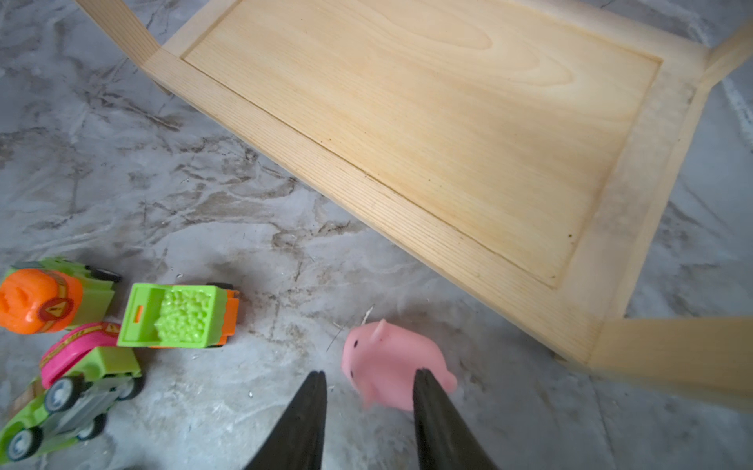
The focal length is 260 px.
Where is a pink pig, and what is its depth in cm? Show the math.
Pixel: (385, 351)
Opposite edges: (354, 387), (434, 342)
Apparent size = √((434 − 354)² + (387 − 342)²) = 92 px
Physical size ≈ 3.8 cm
Distance = focal length × physical size ÷ apparent size = 260 × 3.8 ÷ 92 = 10.7 cm
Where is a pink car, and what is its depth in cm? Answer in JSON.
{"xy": [92, 335], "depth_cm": 12.4}
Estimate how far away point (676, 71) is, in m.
0.14
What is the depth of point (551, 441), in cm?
11.6
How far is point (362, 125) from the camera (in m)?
0.15
